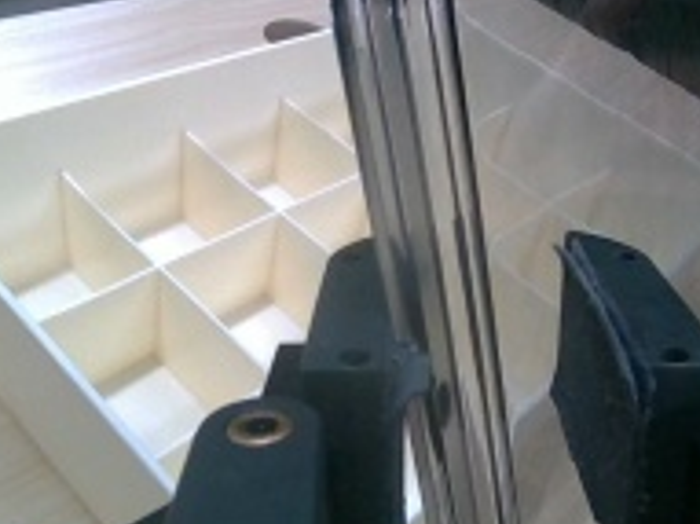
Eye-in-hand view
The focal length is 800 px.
Operator: Find the real distance, not the image one, between the point at column 540, row 419 and the point at column 353, row 426. Roughly is fine.
Robot: About 0.08 m.
Operator: Depth comparison between the point at column 654, row 192 and the point at column 9, row 1: which is farther?
Robot: The point at column 9, row 1.
Operator: Give an estimate of the distance between the point at column 595, row 305 and the point at column 20, row 31. Roughly is fine.
Robot: About 0.46 m.
Operator: Give me the depth of the point at column 540, row 419. Roughly is fine.
Robot: About 0.15 m.
Operator: how far away is the point at column 654, row 192 from the point at column 9, row 1
Roughly is fine.
Robot: About 1.79 m.
Operator: Is the gap between the camera and the point at column 595, row 305 smaller than 0.036 m? (Y/N)
Robot: N.
Operator: What is the distance between the camera and the point at column 353, row 426? Roughly is fine.
Robot: About 0.08 m.
